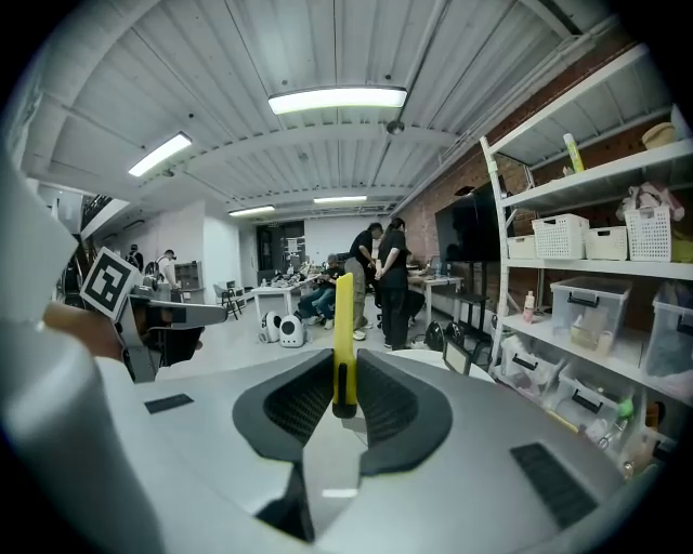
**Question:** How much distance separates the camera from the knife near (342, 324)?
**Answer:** 0.11 m

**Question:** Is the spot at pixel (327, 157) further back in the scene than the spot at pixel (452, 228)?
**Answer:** yes

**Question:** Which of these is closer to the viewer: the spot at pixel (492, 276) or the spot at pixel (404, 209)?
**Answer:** the spot at pixel (492, 276)

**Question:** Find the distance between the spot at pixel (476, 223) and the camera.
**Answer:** 1.35 m

